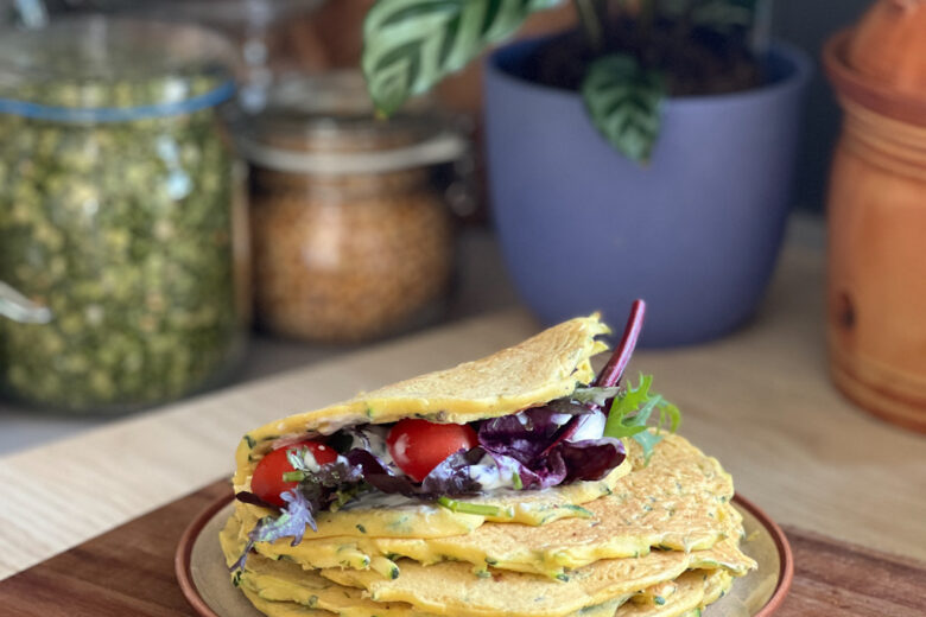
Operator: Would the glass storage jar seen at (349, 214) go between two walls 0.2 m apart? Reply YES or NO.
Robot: YES.
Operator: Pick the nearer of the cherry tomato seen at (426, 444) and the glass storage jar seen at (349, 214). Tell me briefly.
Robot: Going with the cherry tomato.
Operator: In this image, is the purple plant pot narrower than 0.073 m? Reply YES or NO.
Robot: NO.
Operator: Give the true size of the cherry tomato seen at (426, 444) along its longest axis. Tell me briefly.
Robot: 0.03 m, roughly.
